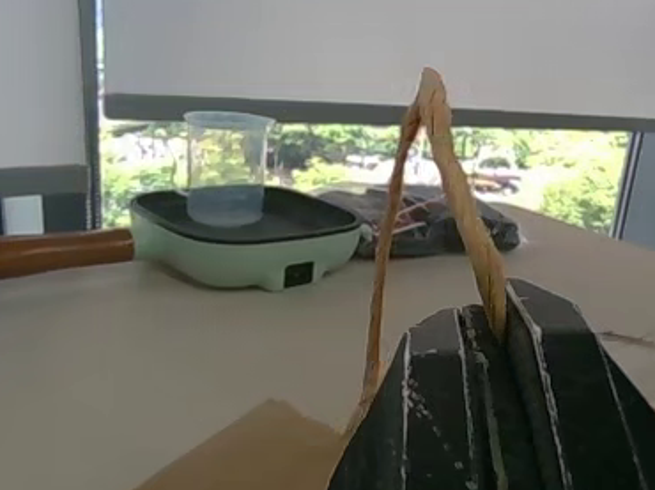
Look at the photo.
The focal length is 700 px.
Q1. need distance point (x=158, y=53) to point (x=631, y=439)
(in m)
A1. 0.784

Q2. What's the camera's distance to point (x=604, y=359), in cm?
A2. 6.8

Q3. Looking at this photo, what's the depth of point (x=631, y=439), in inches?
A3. 2.3

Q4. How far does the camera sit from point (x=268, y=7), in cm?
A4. 81.9

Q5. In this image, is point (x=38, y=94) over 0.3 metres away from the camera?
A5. Yep

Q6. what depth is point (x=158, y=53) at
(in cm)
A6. 78.3

